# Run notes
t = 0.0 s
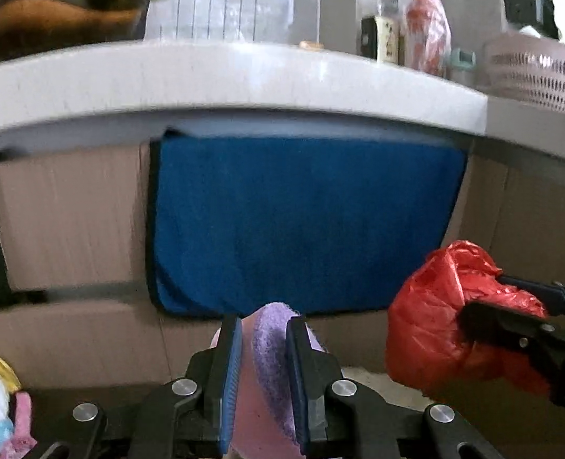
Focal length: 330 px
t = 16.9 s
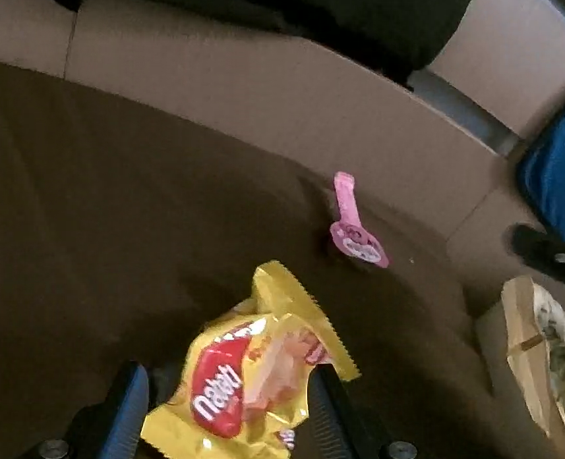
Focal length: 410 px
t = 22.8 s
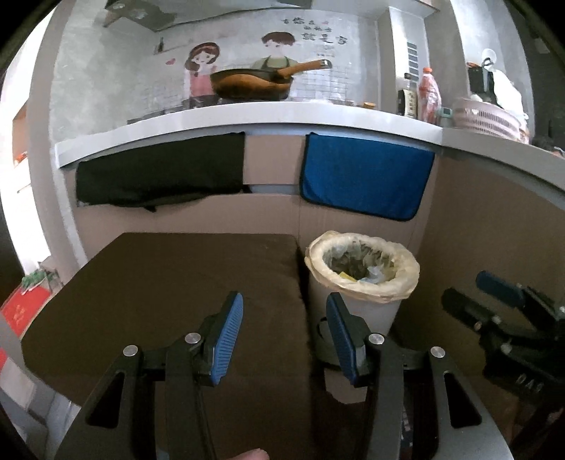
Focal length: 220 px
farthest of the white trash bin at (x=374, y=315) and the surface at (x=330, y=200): The surface at (x=330, y=200)
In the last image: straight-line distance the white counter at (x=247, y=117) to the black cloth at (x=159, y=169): 27.8 centimetres
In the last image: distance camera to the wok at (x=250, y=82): 55.6 centimetres
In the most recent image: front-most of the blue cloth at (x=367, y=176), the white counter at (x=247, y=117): The white counter
